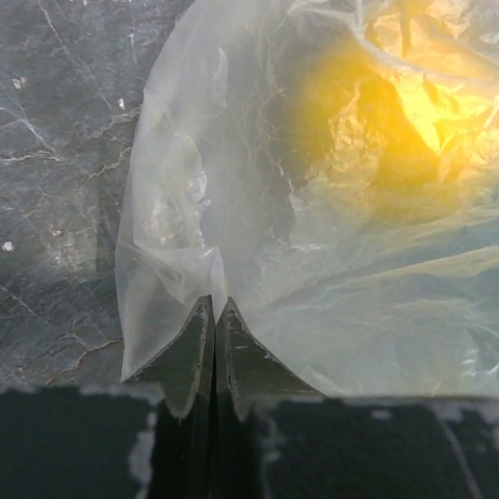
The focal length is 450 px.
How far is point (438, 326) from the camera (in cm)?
18.2
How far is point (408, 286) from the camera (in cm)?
17.7
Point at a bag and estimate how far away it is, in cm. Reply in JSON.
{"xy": [391, 186], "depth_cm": 17.0}
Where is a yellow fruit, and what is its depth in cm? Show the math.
Location: (397, 127)
Edge pixels: (395, 223), (402, 68)
Size in the image = sqrt((402 - 395)^2 + (223 - 68)^2) = 155 px
Physical size: about 5.8 cm
Distance from the camera = focal length * physical size / size in the image = 450 * 5.8 / 155 = 16.8 cm
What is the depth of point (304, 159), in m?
0.16
